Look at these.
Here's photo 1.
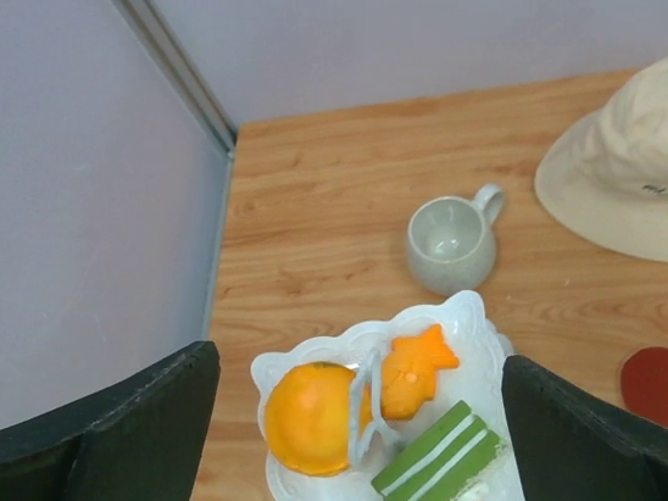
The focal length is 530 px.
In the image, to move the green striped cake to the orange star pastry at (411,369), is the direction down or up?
up
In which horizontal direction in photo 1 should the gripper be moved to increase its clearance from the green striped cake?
left
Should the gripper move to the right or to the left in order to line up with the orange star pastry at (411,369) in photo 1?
right
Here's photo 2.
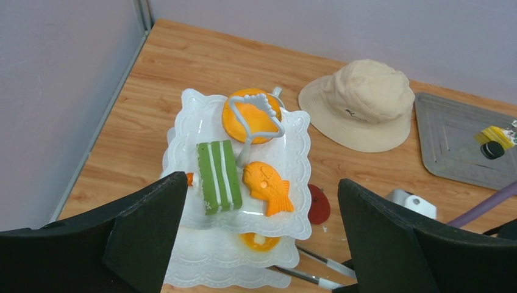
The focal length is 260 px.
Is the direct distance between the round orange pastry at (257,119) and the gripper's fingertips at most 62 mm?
no
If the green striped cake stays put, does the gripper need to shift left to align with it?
yes
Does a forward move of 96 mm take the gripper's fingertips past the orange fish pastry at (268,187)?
yes
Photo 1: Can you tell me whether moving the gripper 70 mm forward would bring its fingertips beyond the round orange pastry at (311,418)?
yes
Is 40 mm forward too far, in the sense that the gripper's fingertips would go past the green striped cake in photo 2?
no
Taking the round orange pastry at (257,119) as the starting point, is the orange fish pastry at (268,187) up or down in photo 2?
down
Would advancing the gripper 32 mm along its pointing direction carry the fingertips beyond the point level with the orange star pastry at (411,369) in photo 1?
no
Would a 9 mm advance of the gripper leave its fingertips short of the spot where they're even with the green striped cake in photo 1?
yes
